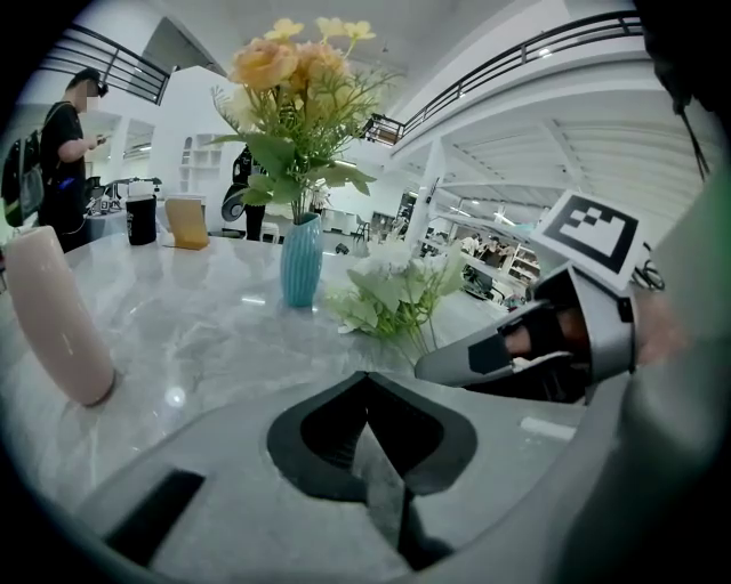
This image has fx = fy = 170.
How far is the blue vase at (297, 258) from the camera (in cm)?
21.2
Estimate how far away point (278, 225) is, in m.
2.739
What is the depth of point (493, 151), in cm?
205.4
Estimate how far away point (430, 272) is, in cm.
17.1
